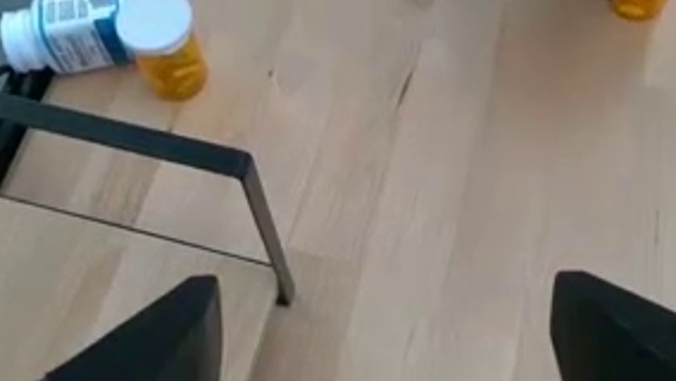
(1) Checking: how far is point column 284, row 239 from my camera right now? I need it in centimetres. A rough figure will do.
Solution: Close to 46 cm.
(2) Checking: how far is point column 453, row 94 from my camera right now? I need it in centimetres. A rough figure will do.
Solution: Close to 49 cm.
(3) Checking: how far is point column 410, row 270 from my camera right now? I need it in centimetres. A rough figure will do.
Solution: Close to 45 cm.
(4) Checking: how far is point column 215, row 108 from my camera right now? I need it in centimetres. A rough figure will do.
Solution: Close to 50 cm.
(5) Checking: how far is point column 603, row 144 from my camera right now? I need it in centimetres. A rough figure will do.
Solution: Close to 47 cm.
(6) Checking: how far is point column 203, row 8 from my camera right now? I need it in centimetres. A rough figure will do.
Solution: Close to 53 cm.
